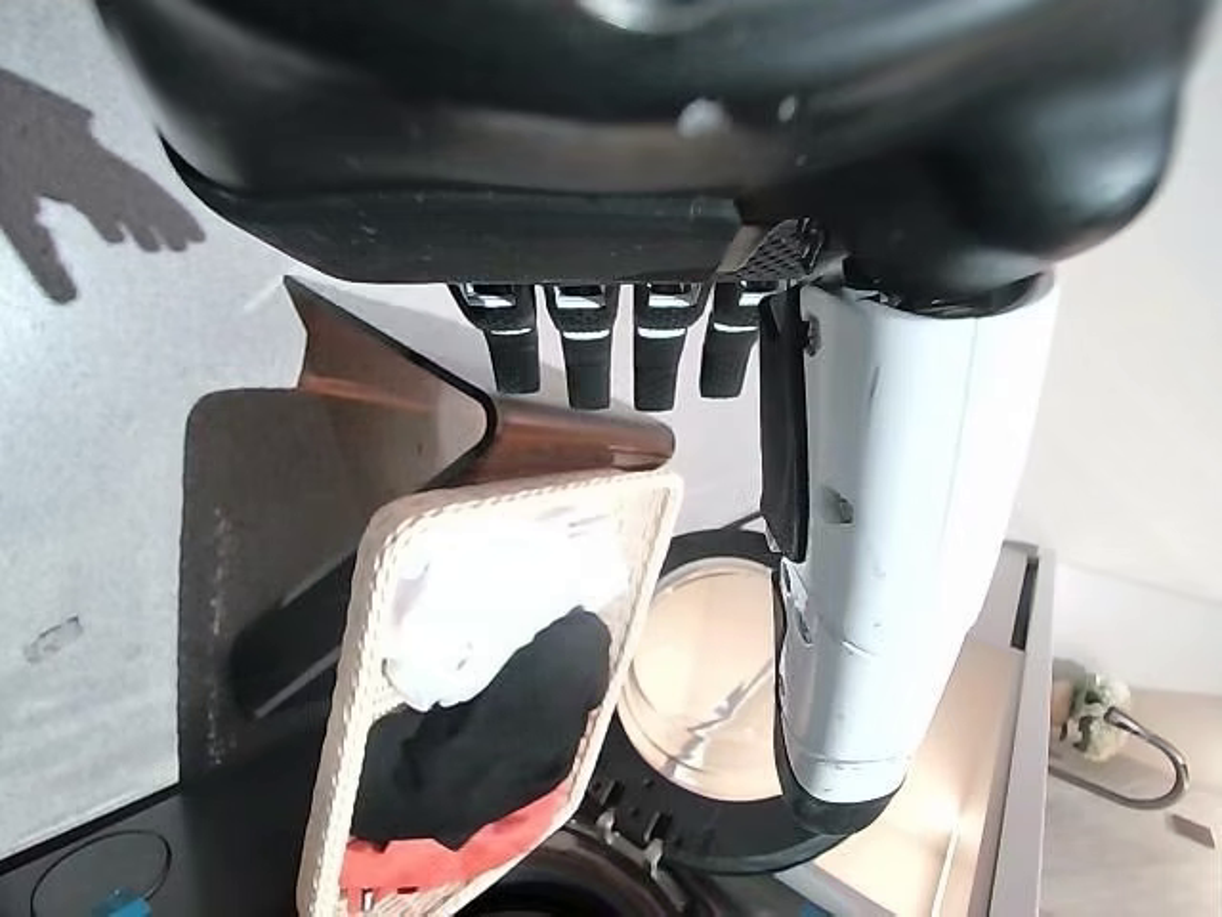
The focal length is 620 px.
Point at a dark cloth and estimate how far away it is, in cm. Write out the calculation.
Location: (447, 772)
Endpoints: (352, 821), (608, 678)
Span in the image = sqrt((608 - 352)^2 + (821 - 678)^2) = 293 px
Physical span: about 22.4 cm
Distance = focal length * physical span / span in the image = 620 * 22.4 / 293 = 47.4 cm
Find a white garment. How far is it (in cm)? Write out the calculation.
Location: (485, 583)
Endpoints: (385, 657), (587, 516)
Span in the image = sqrt((587 - 385)^2 + (657 - 516)^2) = 246 px
Physical span: about 17.5 cm
Distance = focal length * physical span / span in the image = 620 * 17.5 / 246 = 44.1 cm
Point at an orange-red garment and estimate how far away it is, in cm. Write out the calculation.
Location: (422, 864)
Endpoints: (341, 878), (551, 822)
Span in the image = sqrt((551 - 341)^2 + (878 - 822)^2) = 217 px
Physical span: about 17.9 cm
Distance = focal length * physical span / span in the image = 620 * 17.9 / 217 = 51.1 cm
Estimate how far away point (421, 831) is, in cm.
46.6
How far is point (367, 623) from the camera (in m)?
0.376
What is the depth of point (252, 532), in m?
0.663
